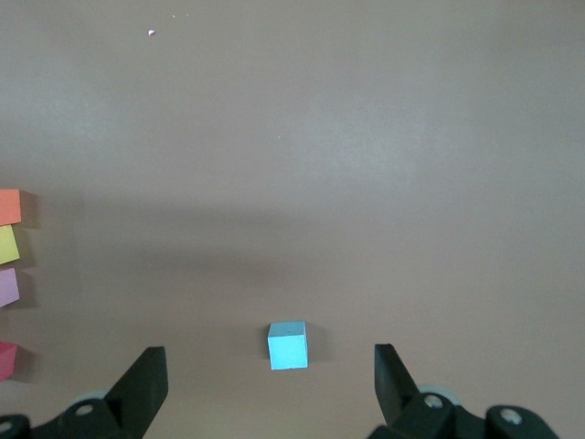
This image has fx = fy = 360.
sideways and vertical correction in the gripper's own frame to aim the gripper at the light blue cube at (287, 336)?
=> Move 0.3 centimetres right and 17.8 centimetres down.
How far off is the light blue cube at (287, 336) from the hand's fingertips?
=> I'd put it at 43.9 centimetres.
